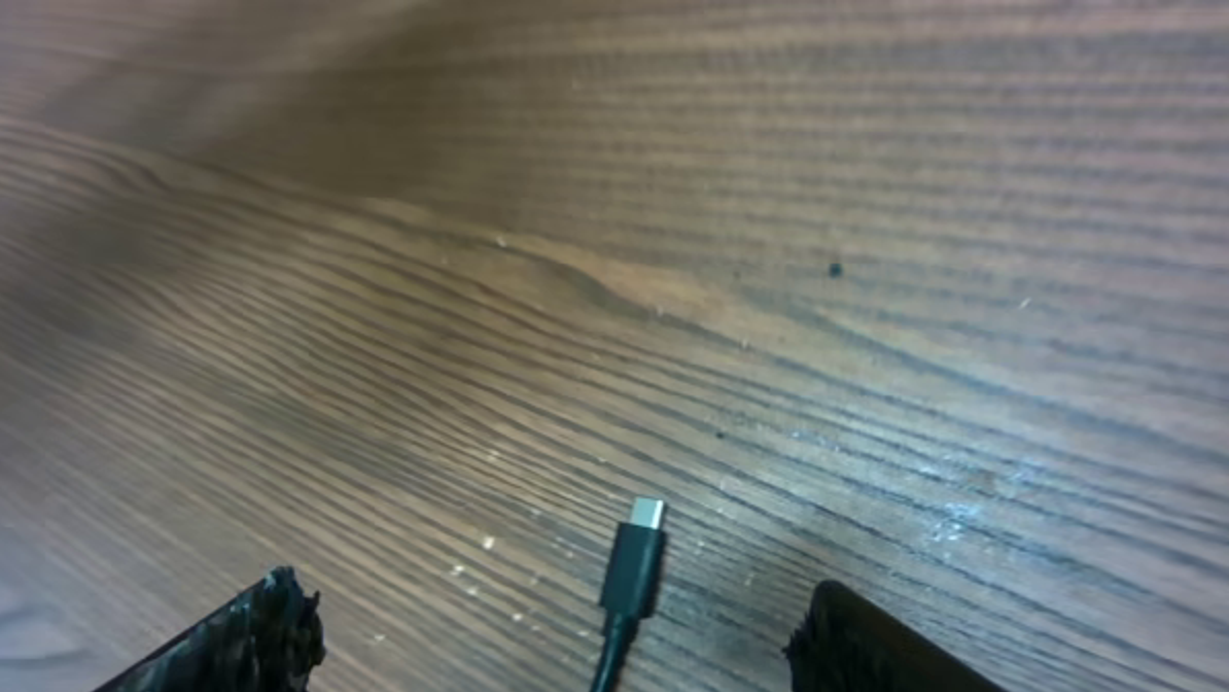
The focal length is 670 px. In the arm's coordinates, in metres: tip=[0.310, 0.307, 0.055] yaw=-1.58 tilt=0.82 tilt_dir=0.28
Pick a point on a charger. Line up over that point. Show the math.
Charger: at (633, 557)
Going straight down, the gripper lands at: (649, 613)
Error right in the picture ~ -0.003 m
Error up in the picture ~ 0.012 m
Picture right, in the arm's axes = (cos(yaw), sin(yaw)) = (cos(-1.58), sin(-1.58)) = (-0.009, -1.000)
Picture up, in the arm's axes = (-sin(yaw), cos(yaw)) = (1.000, -0.009)
Move = error right * picture right + error up * picture up = -0.003 * (-0.009, -1.000) + 0.012 * (1.000, -0.009) = (0.012, 0.003) m
Goal = tip + move = (0.310, 0.307) + (0.012, 0.003) = (0.322, 0.310) m
Length of the move = sqrt(0.012**2 + 0.003**2) = 0.012 m
Lined up before the move (within 0.02 m)? 0.012 < 0.02, so yes
